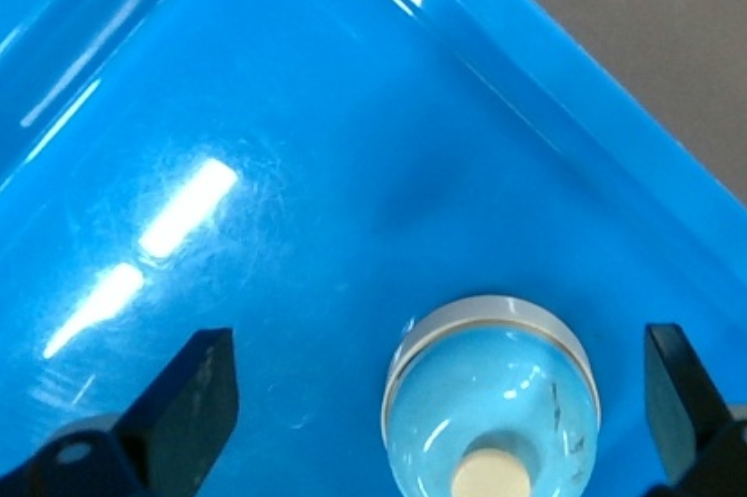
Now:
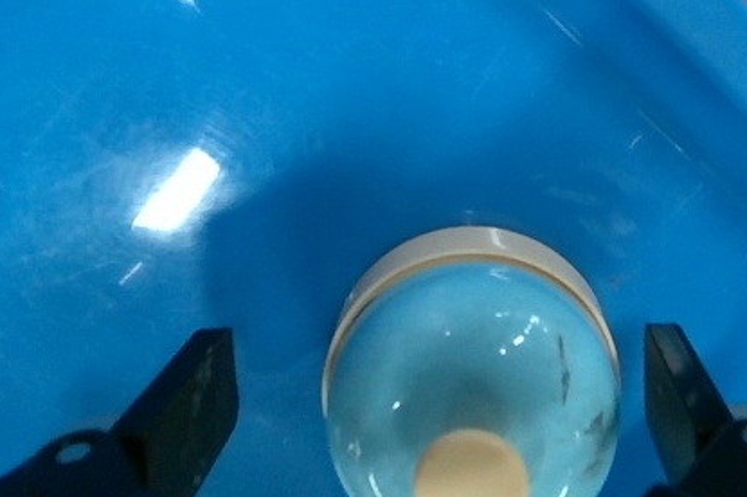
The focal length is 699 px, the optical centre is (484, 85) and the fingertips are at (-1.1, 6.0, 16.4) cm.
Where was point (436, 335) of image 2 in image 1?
[466, 380]
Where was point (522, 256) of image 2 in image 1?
[529, 321]
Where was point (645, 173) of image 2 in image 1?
[621, 259]
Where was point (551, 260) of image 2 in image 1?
[551, 323]
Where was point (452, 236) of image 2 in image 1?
[479, 304]
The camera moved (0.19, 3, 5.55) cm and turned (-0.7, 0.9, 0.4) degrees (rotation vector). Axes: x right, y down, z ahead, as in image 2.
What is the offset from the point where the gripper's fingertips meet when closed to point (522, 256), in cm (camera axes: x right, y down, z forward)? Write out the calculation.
Same point in image 1: (529, 321)
Lens distortion: small
With the camera's turn undone = (529, 321) rotated by (0.7, -0.9, -0.4) degrees = (519, 311)
Shift in y = 311 - 256 = 55 px
Pixels from centre = 311 - 85 = 226 px
Depth = (focal length × move down - pixels from centre × move ahead) / shift = (699 × 3 - 226 × 5.55) / 55 = (2097 - 1254.3) / 55 = 842.7 / 55 = 15.3 cm
Right of the camera = (x - centre x) × depth / focal length = (522 - 484) × 15.3 / 699 = 0.8 cm
Down from the camera = (y - centre y) × depth / focal length = (256 - 85) × 15.3 / 699 = 3.7 cm
From the fingertips = (right, down, depth) - fingertips = (0.8, 3.7, 15.3) - (-1.1, 6.0, 16.4) = (1.9, -2.3, -1.1) cm
Would closing now pinch that exact spot? no
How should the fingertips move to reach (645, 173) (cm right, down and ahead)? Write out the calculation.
Same point in image 1: (621, 259)
Lens distortion: small
With the camera's turn undone = (621, 259) rotated by (0.7, -0.9, -0.4) degrees = (610, 249)
Shift in y = 249 - 173 = 76 px
Pixels from centre = 249 - 85 = 164 px
Depth = (focal length × move down - pixels from centre × move ahead) / shift = (699 × 3 - 164 × 5.55) / 76 = (2097 - 910.2) / 76 = 1186.8 / 76 = 15.6 cm
Right of the camera = (x - centre x) × depth / focal length = (645 - 484) × 15.6 / 699 = 3.6 cm
Down from the camera = (y - centre y) × depth / focal length = (173 - 85) × 15.6 / 699 = 2.0 cm
From the fingertips = (right, down, depth) - fingertips = (3.6, 2.0, 15.6) - (-1.1, 6.0, 16.4) = (4.7, -4.0, -0.8) cm
Would closing now pinch that exact spot? no
